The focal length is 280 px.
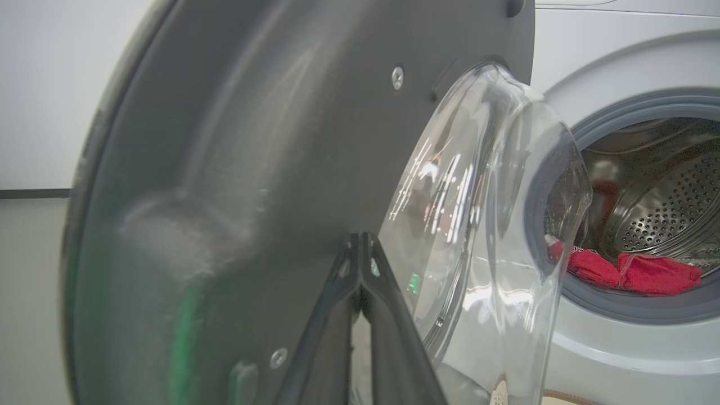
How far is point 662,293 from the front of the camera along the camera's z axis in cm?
42.4

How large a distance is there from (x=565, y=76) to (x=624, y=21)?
8.4 cm

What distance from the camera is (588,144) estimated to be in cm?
36.5

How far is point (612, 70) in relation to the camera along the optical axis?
0.327 m

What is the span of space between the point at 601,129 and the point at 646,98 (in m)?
0.056

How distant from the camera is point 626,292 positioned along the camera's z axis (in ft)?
1.446

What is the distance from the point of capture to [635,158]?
1.233 feet

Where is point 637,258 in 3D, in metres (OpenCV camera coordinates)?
(0.460, 0.072, 0.438)

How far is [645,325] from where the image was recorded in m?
0.397

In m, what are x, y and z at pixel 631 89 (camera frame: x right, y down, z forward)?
(0.333, -0.154, 0.320)

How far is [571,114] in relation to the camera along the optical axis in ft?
1.190

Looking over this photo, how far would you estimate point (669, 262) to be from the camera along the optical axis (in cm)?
41.8

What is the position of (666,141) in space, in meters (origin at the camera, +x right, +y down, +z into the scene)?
(0.402, -0.097, 0.341)

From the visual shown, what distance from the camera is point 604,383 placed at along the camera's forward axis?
0.435m

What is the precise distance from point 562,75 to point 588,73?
0.096ft

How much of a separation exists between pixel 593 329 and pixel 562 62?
0.418 meters
